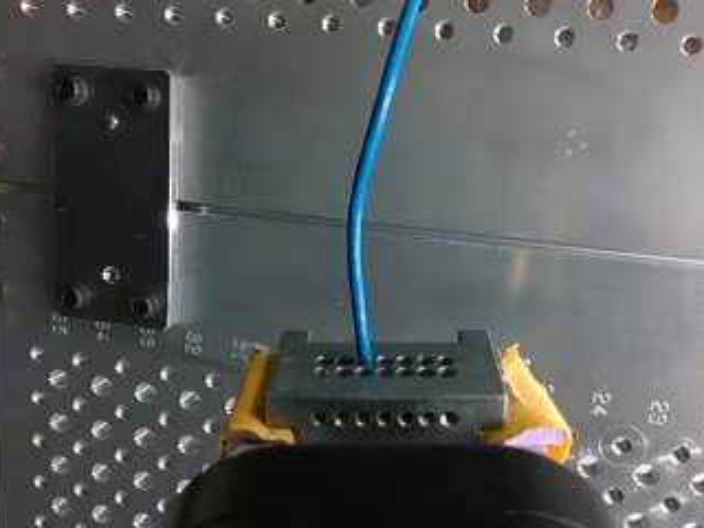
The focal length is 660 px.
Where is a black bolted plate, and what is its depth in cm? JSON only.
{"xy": [111, 192], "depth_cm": 25.9}
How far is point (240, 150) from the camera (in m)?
0.250
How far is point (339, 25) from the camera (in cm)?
23.4
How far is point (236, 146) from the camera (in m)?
0.250
